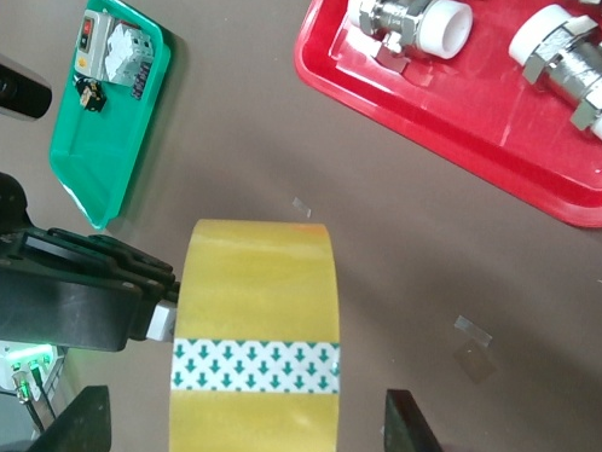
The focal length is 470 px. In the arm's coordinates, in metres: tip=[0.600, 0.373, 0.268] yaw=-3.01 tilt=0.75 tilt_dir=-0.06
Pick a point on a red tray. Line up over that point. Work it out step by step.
Red tray: at (469, 106)
Spot straight below the gripper: (501, 305)
Error right in the image ~ -0.021 m
Error up in the image ~ 0.160 m
Image right, in the arm's axes = (cos(yaw), sin(yaw)) = (cos(-3.01), sin(-3.01)) = (-0.991, -0.131)
Image up, in the arm's axes = (-sin(yaw), cos(yaw)) = (0.131, -0.991)
Move = error right * image right + error up * image up = -0.021 * (-0.991, -0.131) + 0.160 * (0.131, -0.991) = (0.042, -0.156) m
New position = tip + move = (0.600, 0.373) + (0.042, -0.156) = (0.642, 0.217) m
Distance to move = sqrt(0.042**2 + (-0.156)**2) = 0.162 m
Lined up before the move (within 0.02 m)? 0.162 >= 0.02, so no
